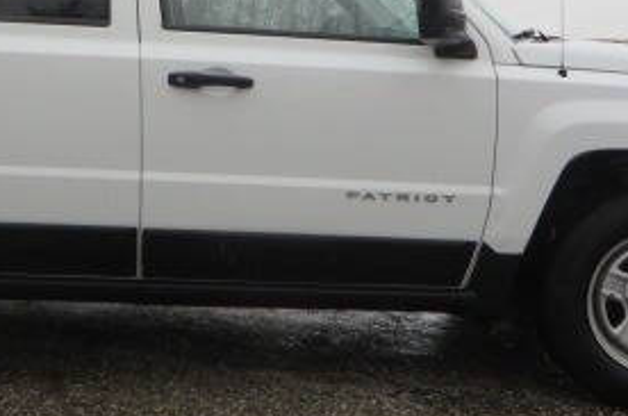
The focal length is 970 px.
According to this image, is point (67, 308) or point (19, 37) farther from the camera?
point (67, 308)

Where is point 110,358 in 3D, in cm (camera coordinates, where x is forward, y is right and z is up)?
(407, -85, -63)

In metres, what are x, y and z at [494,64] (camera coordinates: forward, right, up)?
(3.65, 0.65, 0.53)

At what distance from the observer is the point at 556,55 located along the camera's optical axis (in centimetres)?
372

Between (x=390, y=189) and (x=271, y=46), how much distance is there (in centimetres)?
68

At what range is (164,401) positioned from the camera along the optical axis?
12.0ft

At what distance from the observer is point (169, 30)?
351 centimetres

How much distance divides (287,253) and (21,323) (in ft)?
5.21

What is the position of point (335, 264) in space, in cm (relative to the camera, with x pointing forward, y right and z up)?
(365, 7, -20)

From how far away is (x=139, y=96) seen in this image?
3462 millimetres

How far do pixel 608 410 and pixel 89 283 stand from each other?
198 cm

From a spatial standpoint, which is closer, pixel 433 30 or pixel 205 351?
pixel 433 30

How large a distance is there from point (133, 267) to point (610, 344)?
179cm

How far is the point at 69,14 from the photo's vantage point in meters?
3.48

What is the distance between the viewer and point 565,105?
12.0ft

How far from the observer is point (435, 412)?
375cm

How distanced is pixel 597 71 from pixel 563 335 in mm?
977

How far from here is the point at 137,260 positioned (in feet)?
11.8

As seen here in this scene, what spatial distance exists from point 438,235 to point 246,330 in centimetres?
128

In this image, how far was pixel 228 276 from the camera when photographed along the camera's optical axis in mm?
3643

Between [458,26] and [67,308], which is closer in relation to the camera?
[458,26]
